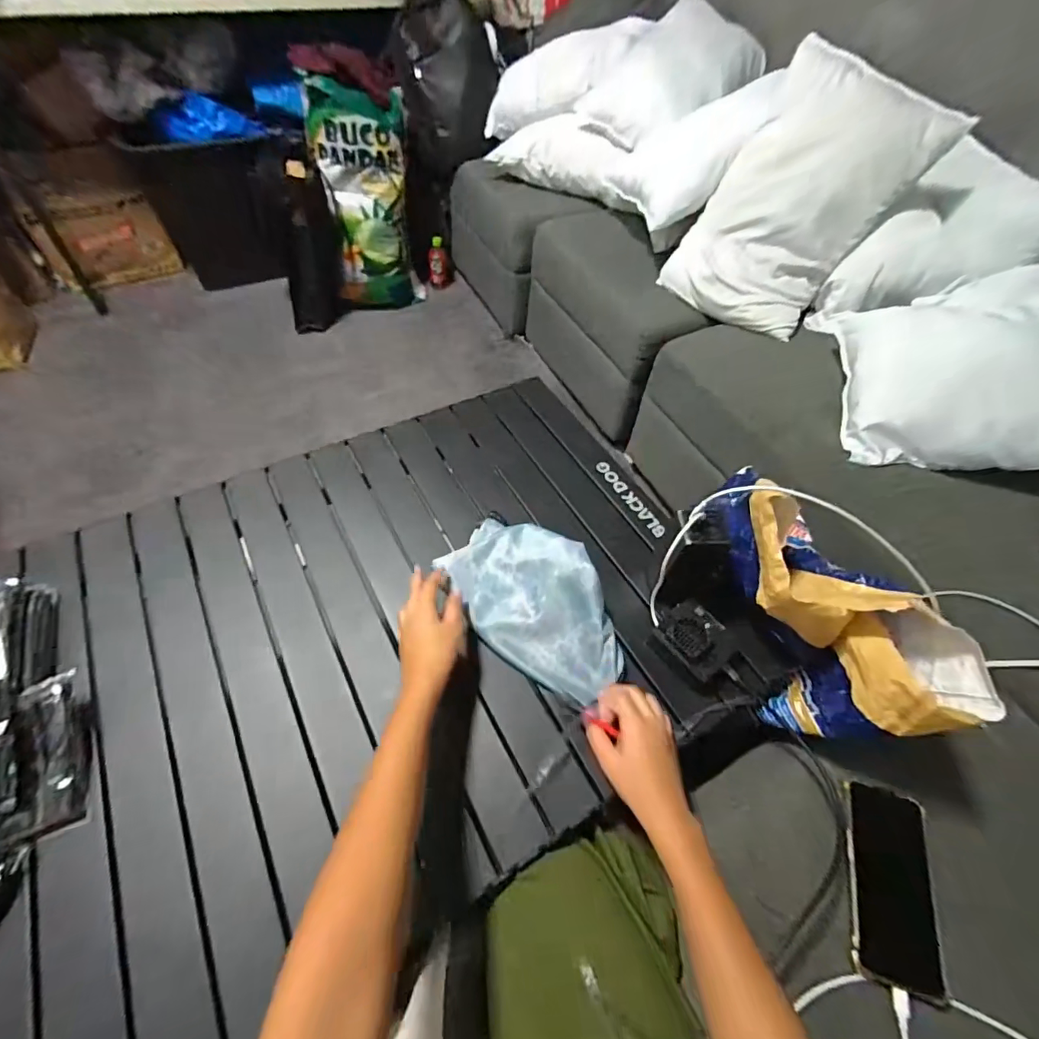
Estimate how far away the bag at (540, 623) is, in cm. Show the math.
Endpoints: (484, 519), (617, 681)
Actual size ≈ 24.3 cm
Apparent size = √((617 - 484)² + (681 - 519)²) = 210 px
Focal length ≈ 480 px
Distance = focal length × actual size / apparent size = 480 × 24.3 / 210 = 55.5 cm
